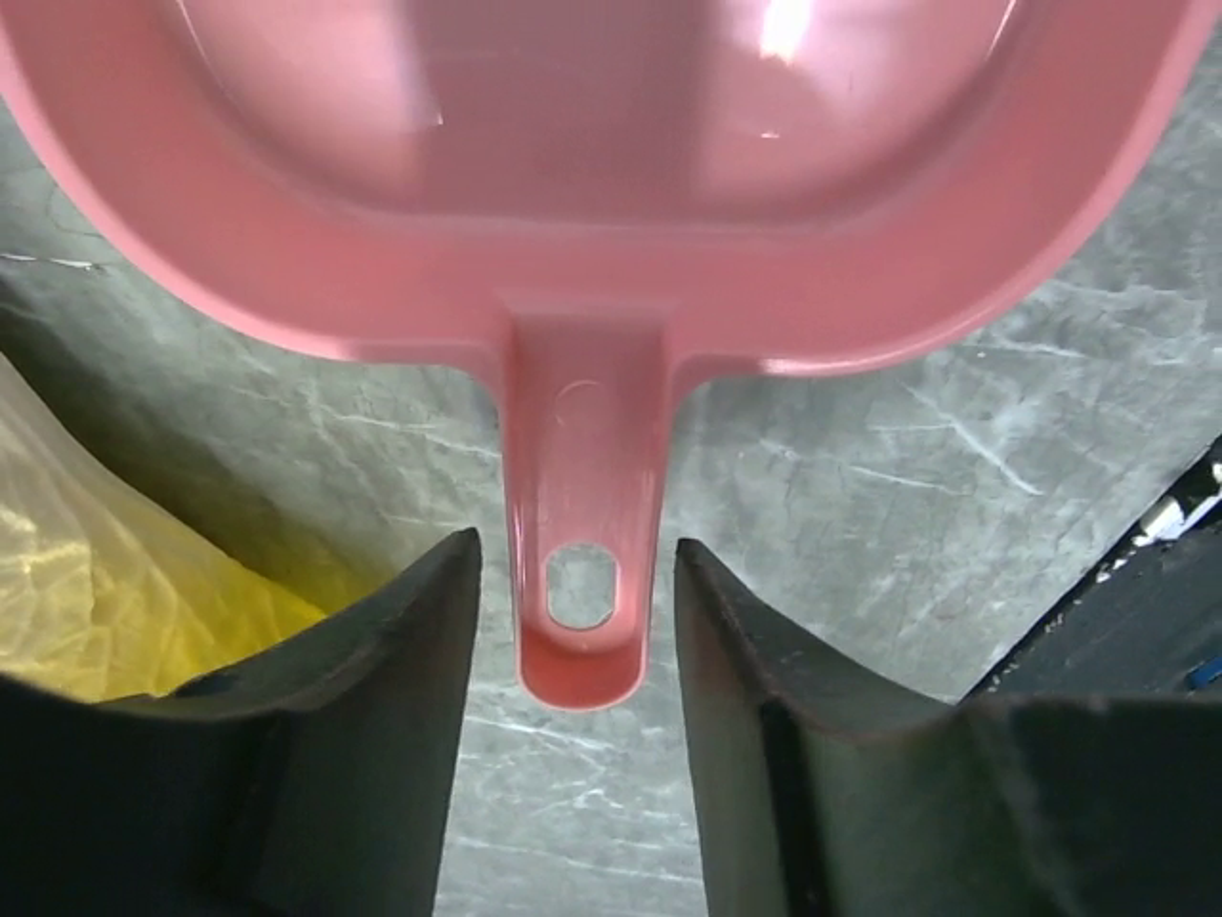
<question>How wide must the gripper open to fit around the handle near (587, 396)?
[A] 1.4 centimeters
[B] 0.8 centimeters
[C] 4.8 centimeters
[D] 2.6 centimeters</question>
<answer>D</answer>
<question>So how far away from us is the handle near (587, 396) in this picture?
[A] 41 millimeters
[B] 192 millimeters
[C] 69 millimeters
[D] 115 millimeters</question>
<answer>D</answer>
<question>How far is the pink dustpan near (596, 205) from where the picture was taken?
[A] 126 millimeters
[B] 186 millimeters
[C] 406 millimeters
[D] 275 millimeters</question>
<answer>A</answer>
